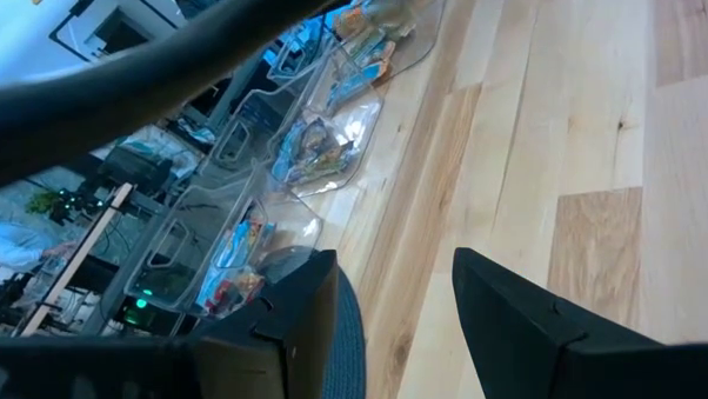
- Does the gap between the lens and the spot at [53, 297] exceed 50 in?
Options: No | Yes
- Yes
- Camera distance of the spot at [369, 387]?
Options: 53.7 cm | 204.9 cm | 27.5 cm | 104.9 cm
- 27.5 cm
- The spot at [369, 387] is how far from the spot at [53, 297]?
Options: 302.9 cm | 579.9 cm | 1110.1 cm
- 302.9 cm
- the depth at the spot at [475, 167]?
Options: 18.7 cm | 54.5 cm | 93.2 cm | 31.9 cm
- 31.9 cm
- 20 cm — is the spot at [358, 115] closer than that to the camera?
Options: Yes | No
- No
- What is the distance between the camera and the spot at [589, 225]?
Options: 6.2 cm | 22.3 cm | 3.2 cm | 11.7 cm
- 22.3 cm
